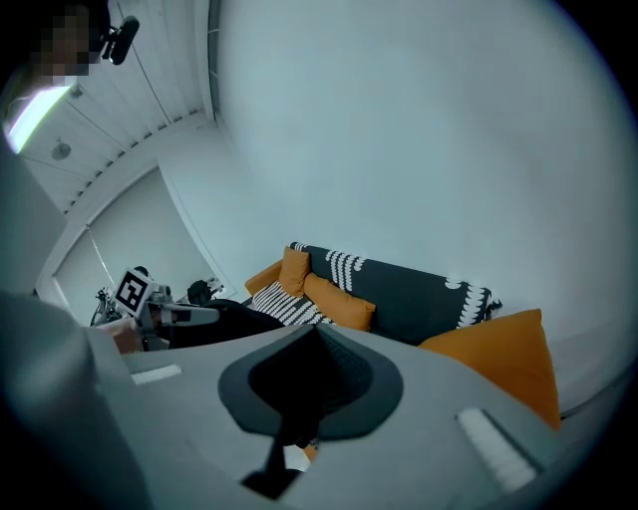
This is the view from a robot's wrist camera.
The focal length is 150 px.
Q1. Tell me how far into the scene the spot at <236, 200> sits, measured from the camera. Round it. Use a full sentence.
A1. The camera sees the spot at <236, 200> at a depth of 1.8 m.

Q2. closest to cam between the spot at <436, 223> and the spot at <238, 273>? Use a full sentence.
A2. Of the spot at <436, 223> and the spot at <238, 273>, the shallower in depth is the spot at <436, 223>.

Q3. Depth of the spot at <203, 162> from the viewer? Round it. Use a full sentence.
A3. Relative to the camera, the spot at <203, 162> sits at a depth of 1.5 m.

